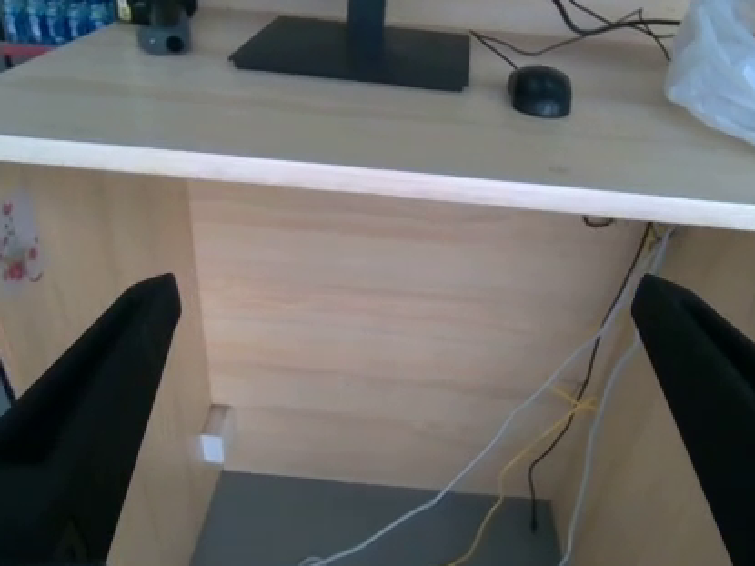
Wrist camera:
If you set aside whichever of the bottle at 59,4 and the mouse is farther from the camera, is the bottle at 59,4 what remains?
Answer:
no
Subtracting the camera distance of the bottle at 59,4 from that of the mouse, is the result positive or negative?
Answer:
negative
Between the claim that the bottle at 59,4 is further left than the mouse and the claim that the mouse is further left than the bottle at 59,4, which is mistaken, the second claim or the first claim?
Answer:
the second claim
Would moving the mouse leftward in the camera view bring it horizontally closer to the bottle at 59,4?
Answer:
yes
